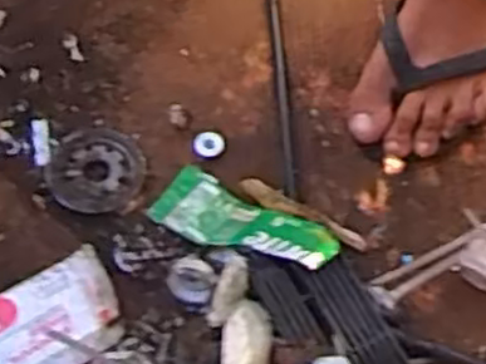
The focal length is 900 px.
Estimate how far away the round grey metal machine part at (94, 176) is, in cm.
62.8
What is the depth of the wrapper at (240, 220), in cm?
61.1
